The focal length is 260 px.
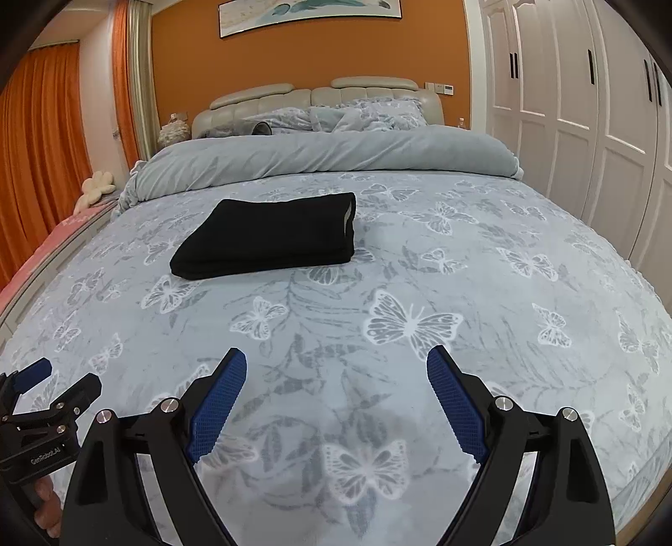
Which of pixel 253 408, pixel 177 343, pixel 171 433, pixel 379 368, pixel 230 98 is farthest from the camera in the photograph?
pixel 230 98

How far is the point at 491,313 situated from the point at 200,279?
433 mm

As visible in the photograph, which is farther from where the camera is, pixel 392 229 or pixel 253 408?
pixel 392 229

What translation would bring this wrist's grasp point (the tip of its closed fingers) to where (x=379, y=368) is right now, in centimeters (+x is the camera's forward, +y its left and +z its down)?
(11.4, -3.9, 4.7)

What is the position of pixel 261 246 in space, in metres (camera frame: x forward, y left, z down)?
(0.370, 0.111, -0.054)

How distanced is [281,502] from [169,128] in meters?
2.475

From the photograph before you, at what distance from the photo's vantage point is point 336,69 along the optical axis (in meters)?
1.478

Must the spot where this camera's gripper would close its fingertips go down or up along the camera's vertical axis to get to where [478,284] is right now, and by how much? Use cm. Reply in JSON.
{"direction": "up", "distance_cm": 3.4}

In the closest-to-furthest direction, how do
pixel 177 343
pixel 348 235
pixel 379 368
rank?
pixel 379 368 < pixel 177 343 < pixel 348 235

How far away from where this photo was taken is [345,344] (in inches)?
10.65

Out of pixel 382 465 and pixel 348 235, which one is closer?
pixel 382 465

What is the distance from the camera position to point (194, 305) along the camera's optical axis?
335mm

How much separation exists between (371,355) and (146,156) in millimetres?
2307

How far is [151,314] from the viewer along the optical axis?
1.072ft

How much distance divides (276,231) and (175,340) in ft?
0.720

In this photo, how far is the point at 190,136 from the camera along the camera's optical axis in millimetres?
1687

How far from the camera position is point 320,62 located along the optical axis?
1.440 m

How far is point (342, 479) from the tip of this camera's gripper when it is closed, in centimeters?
11.9

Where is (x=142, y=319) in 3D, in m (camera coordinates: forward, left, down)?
(0.316, 0.301, 0.057)

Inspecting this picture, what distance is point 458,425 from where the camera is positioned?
77 millimetres

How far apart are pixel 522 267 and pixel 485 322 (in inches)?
6.64

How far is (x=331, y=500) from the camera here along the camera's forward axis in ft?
0.478

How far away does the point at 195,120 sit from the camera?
1.507m

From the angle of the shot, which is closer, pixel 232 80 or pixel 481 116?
pixel 232 80

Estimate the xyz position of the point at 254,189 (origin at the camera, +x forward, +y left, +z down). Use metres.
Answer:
(0.783, 0.270, -0.304)

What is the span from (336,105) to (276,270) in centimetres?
156.6

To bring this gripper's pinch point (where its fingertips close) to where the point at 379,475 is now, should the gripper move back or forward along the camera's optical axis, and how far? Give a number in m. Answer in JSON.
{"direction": "forward", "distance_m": 0.031}
